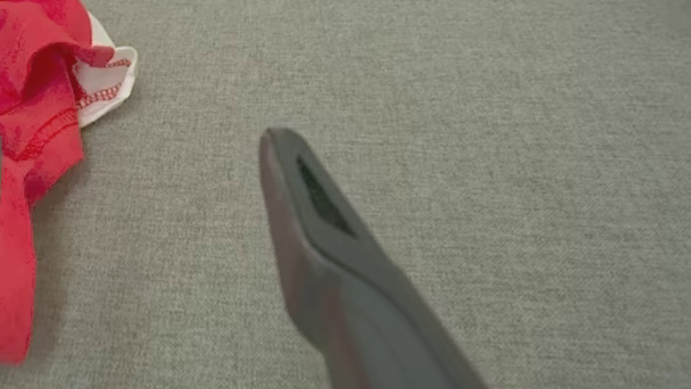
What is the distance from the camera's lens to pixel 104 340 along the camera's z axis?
0.575ft

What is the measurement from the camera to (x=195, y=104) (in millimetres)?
237

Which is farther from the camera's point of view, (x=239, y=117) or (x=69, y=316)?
(x=239, y=117)

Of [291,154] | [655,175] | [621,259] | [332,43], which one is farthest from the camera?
[332,43]

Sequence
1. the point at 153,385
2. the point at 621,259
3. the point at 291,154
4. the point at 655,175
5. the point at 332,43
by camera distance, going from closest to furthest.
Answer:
the point at 291,154 → the point at 153,385 → the point at 621,259 → the point at 655,175 → the point at 332,43

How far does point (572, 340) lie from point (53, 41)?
0.174m

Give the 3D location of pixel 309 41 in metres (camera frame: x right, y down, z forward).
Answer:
(-0.013, -0.062, 0.268)

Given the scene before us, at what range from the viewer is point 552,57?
0.270m

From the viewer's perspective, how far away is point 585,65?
267 mm

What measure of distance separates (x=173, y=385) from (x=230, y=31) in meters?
0.155

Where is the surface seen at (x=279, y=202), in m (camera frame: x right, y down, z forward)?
(-0.010, 0.001, 0.100)

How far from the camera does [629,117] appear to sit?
9.75 inches

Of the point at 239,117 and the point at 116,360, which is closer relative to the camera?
the point at 116,360

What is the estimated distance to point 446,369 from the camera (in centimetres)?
8.0

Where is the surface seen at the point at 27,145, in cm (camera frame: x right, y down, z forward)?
(-10.1, -1.4, 19.5)

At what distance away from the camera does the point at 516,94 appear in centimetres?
25.2

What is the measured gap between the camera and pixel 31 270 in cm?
16.7

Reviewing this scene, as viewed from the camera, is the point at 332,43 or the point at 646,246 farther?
the point at 332,43

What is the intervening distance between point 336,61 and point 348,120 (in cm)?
3.4

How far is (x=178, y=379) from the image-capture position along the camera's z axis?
0.564ft

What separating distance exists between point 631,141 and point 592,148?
13 millimetres

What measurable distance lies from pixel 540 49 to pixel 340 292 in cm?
21.1

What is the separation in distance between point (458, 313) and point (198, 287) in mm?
69
